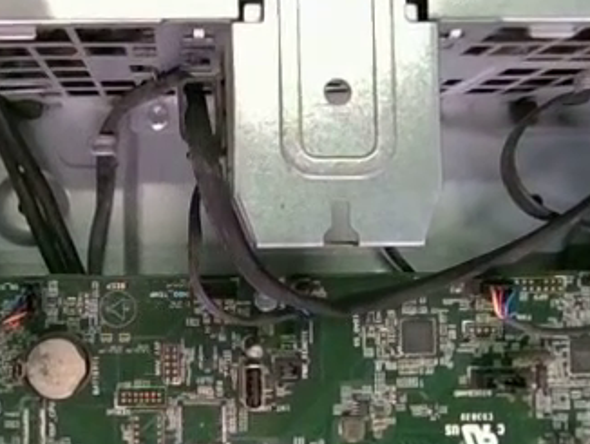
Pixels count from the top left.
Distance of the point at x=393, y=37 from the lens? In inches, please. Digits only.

6.7

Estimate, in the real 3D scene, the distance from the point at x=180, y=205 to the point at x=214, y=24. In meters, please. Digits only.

0.099

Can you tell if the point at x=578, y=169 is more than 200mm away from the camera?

Yes

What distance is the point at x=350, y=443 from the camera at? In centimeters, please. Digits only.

25.0

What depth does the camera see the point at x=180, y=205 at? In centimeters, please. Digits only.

25.7

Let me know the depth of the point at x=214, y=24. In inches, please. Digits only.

6.7

